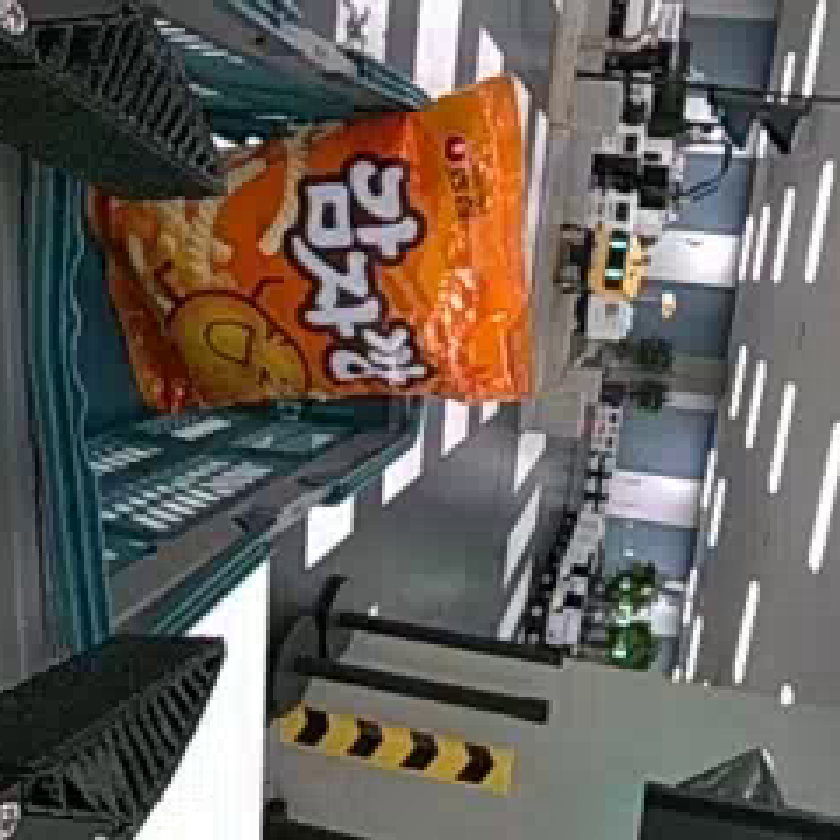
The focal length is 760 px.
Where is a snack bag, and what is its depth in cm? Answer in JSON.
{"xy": [330, 285], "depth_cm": 38.1}
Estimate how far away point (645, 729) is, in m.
2.70
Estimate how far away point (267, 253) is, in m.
0.37
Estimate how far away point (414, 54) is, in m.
2.90
